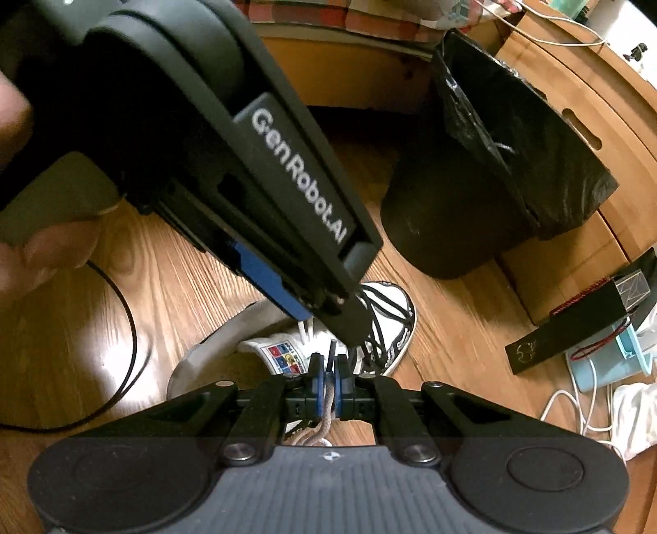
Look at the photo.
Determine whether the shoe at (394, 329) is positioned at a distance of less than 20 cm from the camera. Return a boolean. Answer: False
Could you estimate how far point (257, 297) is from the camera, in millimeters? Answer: 340 mm
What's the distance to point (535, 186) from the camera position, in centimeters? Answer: 24.0 cm
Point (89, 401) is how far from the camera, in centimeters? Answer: 21.9 cm
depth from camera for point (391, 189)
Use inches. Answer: 17.8 in
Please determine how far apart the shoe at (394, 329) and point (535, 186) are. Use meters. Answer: 0.213 m
